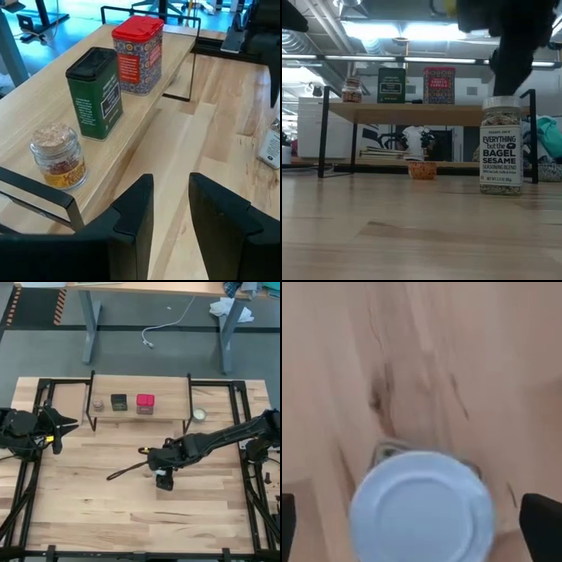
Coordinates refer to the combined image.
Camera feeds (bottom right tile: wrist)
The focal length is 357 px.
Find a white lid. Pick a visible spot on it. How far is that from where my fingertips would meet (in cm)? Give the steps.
Where the fingertips would meet: pixel (413, 512), depth ≈ 10.9 cm
White lid: pixel (420, 519), depth ≈ 10.6 cm
Forward = object depth - fingertip depth = 10.6 - 10.9 = -0.3 cm
Right of the fingertips ≈ 0.2 cm
Down from the fingertips ≈ 0.2 cm
Total distance = √(forward² + right² + down²) = √((-0.3)² + 0.2² + 0.2²) = 0.4 cm
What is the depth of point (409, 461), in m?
0.107
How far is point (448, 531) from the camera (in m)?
0.105
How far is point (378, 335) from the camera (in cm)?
21.3
